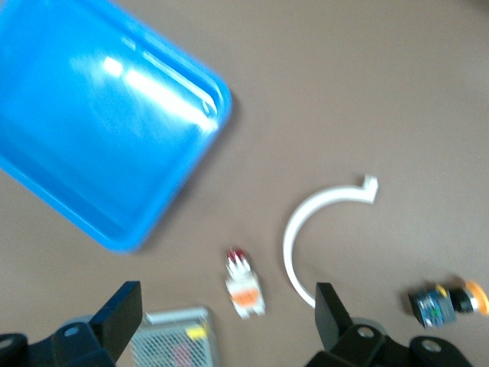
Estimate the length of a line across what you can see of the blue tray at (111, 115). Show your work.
True size ≈ 26.0 cm
Opposite edges: (27, 187), (140, 24)
Apparent size = √((140 − 27)² + (187 − 24)²) = 198 px
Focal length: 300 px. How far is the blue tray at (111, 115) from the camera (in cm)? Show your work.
Depth = focal length × true size ÷ apparent size = 300 × 26.0 ÷ 198 = 39.4 cm
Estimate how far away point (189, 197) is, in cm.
40.2
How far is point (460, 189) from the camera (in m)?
0.37
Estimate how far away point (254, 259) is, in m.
0.40
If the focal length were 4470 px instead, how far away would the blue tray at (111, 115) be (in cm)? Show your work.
Depth = focal length × true size ÷ apparent size = 4470 × 26.0 ÷ 198 = 587.0 cm
